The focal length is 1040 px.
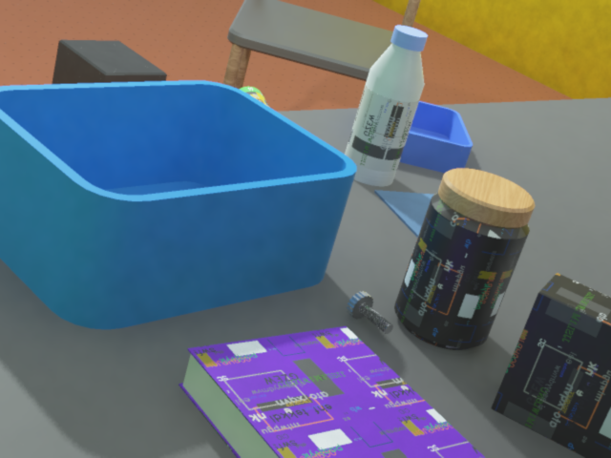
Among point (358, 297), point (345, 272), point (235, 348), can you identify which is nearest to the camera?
point (235, 348)

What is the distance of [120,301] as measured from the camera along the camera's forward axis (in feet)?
2.06

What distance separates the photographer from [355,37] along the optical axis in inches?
98.68

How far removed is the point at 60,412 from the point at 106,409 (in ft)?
0.08

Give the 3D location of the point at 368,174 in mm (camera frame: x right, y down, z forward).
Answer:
(58, -50, 955)

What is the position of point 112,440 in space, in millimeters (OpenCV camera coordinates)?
(-101, 110, 540)

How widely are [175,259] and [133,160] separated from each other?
7.36 inches

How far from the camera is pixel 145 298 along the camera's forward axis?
0.64 meters

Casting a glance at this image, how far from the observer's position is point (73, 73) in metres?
2.29

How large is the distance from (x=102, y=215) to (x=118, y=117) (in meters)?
0.19

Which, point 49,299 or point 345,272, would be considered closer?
point 49,299

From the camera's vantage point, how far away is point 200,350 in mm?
590

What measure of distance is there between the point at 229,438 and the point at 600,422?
9.05 inches

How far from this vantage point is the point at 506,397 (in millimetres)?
658

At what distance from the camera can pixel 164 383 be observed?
1.961 ft

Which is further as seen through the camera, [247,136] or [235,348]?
[247,136]

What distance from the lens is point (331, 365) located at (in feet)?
2.01

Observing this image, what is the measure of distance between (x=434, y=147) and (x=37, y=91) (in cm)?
44.4

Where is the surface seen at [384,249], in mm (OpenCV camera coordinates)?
(63, 17, 841)

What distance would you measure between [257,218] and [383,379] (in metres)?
0.14

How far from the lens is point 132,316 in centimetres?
63.8

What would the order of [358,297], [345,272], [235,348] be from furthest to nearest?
1. [345,272]
2. [358,297]
3. [235,348]
